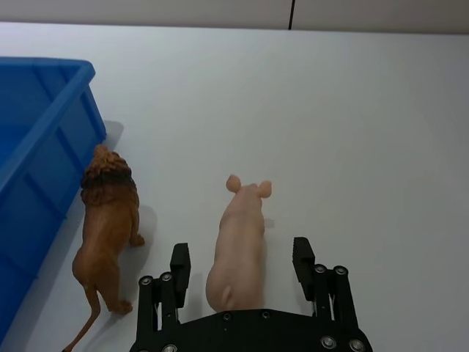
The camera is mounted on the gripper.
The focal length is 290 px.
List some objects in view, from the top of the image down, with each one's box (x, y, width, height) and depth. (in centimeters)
1. blue plastic bin: [0, 58, 106, 286]; 19.6 cm
2. brown lion figurine: [62, 144, 82, 208]; 17.3 cm

